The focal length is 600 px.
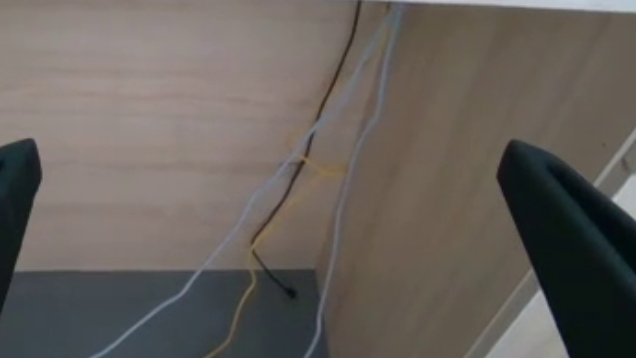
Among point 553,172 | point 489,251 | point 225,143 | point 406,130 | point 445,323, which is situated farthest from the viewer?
point 225,143

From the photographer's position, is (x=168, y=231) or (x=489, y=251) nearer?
(x=489, y=251)

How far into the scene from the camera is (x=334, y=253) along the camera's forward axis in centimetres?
118.5

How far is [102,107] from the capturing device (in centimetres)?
93.8

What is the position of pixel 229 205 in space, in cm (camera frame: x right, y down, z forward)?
(-16.9, 5.1, 114.9)

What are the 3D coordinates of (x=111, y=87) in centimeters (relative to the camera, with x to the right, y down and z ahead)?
(-32.0, -14.2, 91.5)

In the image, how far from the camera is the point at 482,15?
684 mm

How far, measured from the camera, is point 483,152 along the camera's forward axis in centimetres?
68.3

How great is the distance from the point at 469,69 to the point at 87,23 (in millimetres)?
516

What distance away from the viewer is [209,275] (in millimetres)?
1267

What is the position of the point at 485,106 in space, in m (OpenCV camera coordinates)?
(0.175, -0.077, 0.680)

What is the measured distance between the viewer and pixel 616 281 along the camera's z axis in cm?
10.2

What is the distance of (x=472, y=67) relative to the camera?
705mm

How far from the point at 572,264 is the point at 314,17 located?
81.7 cm

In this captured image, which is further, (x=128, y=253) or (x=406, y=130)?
(x=128, y=253)

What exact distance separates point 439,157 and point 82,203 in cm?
66.2

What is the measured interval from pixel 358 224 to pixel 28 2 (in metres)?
0.622

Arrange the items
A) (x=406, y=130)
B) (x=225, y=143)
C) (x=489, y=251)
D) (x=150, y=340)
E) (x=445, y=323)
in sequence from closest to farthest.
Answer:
(x=489, y=251), (x=445, y=323), (x=406, y=130), (x=225, y=143), (x=150, y=340)

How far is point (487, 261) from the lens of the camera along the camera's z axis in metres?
0.673

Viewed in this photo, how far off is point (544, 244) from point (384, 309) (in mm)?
843

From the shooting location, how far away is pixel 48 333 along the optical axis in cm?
112.6

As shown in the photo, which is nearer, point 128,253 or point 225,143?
point 225,143

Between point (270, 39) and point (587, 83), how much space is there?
489mm
